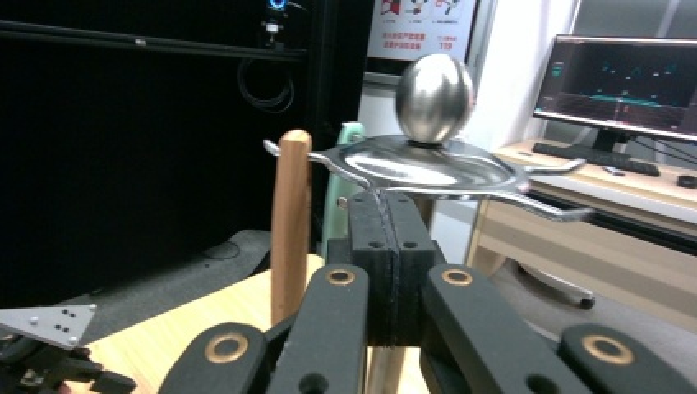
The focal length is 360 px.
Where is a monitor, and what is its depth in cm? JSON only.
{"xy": [618, 87], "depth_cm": 139.5}
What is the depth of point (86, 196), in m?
1.231
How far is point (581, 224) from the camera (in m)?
1.258
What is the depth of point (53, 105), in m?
1.073
